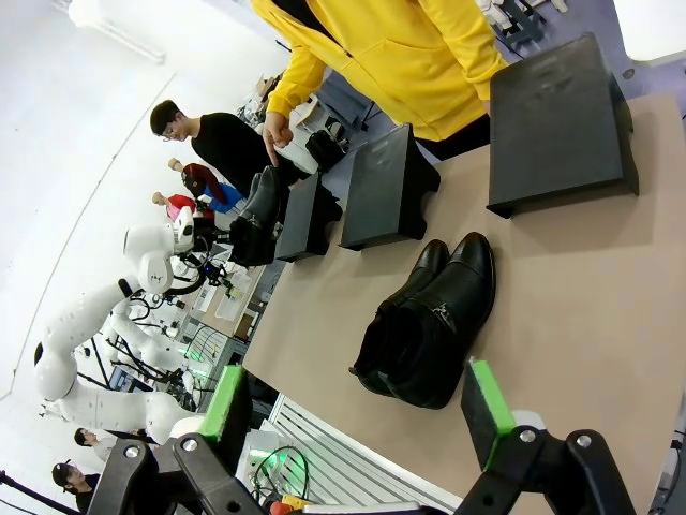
The spot at (312, 422) — depth? -> 1.00 meters.
Which one's further back, the spot at (121, 48) or the spot at (414, 247)? -> The spot at (121, 48).
How far into the scene is the spot at (300, 367), counting from the camera? -> 0.90 meters.
Not the pixel distance, the real one: how far is the spot at (48, 96) from the spot at (60, 114)? -> 0.35 meters.
